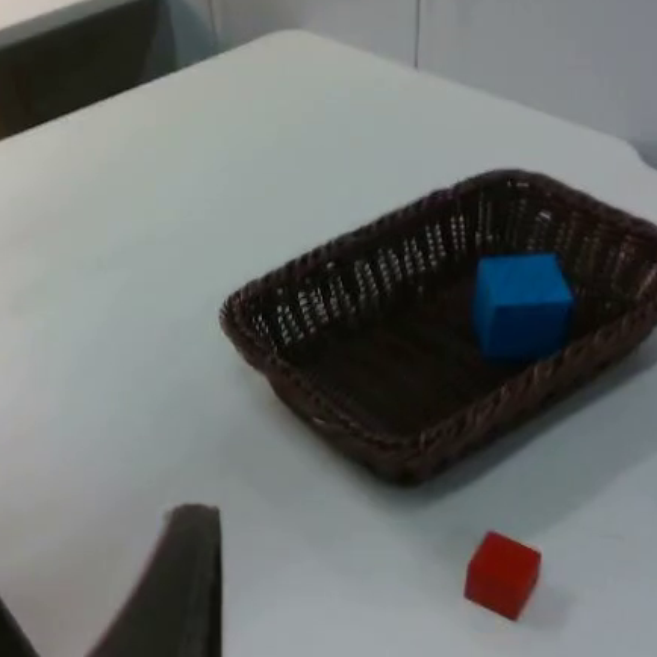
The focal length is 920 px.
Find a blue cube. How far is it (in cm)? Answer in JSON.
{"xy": [523, 302], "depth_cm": 60.1}
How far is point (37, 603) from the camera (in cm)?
53.0
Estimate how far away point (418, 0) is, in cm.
100.5
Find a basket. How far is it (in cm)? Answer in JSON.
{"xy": [358, 332], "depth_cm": 67.8}
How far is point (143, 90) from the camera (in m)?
1.08
